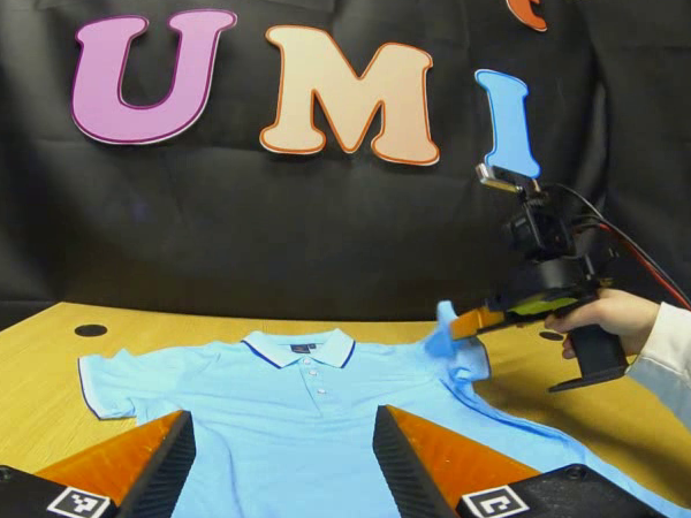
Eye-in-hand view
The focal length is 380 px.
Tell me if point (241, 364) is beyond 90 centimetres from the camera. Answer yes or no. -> no
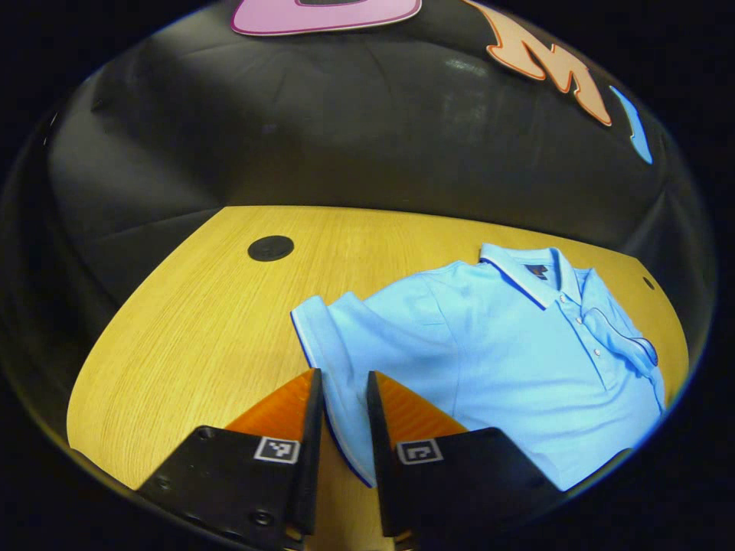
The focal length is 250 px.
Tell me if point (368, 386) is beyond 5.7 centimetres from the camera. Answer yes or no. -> yes
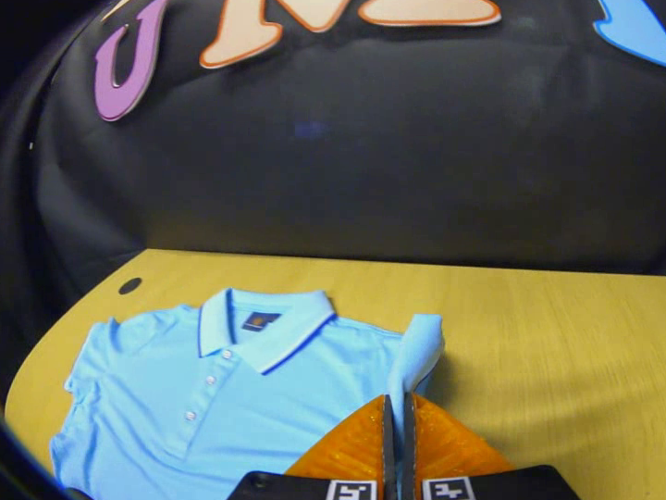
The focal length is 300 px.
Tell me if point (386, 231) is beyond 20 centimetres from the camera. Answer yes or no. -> yes
